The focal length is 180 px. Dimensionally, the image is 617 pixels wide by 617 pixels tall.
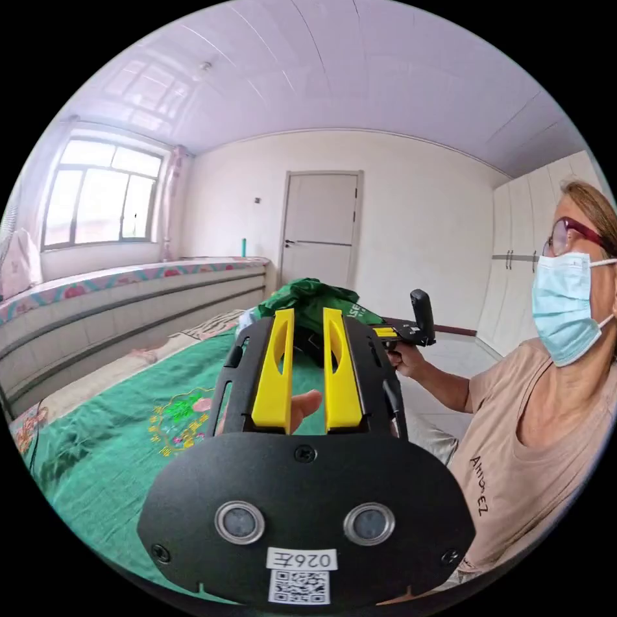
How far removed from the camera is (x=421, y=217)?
2.131 m

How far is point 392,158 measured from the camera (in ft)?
6.689

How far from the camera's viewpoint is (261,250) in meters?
3.073

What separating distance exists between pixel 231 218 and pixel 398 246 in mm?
2939

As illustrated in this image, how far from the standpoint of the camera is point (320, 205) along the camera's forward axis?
260.4 centimetres

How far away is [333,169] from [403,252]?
168.8 centimetres

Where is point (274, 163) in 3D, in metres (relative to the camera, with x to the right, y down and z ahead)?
(-0.596, -2.545, 2.596)

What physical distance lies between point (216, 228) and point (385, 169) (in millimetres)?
3175

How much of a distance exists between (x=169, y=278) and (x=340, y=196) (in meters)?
2.540

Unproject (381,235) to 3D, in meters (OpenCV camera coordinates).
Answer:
(1.051, -1.054, 2.402)

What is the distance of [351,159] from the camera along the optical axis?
224.6cm

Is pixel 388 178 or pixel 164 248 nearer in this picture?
pixel 388 178

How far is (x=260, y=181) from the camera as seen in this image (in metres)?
2.748

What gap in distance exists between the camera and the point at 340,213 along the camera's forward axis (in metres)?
2.555

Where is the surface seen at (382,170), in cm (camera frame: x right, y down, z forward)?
(108.7, -205.7, 214.8)

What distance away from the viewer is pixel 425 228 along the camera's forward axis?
84.33 inches

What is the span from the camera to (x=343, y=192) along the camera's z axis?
2451 millimetres

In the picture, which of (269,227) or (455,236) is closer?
(455,236)

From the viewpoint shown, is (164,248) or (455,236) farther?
(164,248)

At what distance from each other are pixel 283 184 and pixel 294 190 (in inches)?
9.72

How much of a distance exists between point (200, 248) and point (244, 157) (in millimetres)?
2024
